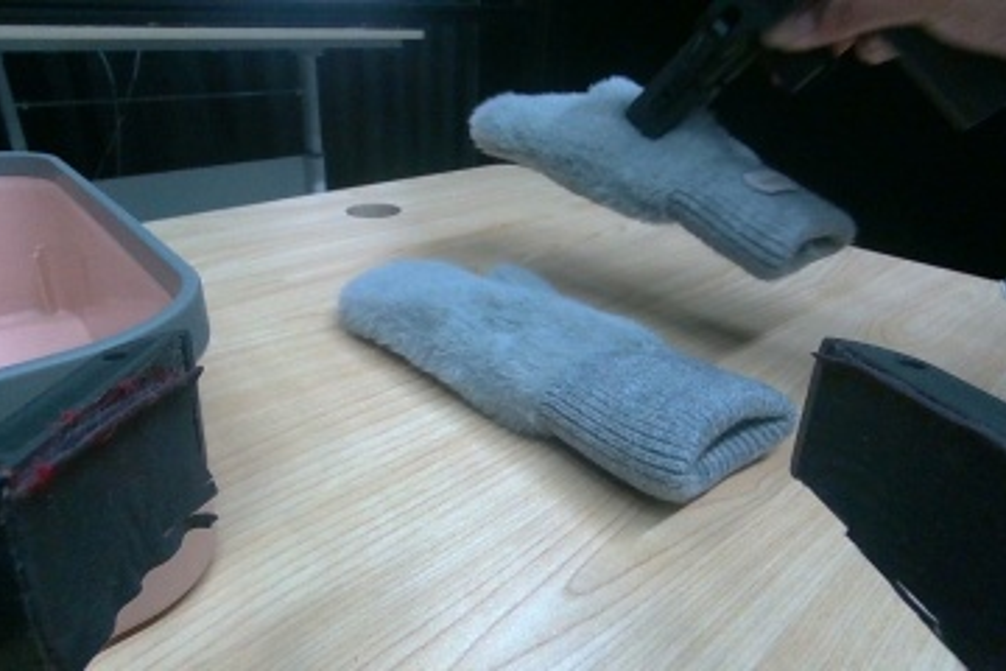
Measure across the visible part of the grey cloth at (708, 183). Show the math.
Actual size ≈ 20.2 cm
Edges: (510, 93), (843, 245)
Size in the image = √((843 - 510)² + (245 - 93)²) = 366 px
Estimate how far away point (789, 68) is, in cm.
26.1
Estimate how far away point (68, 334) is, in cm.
32.1
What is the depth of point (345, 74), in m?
1.83
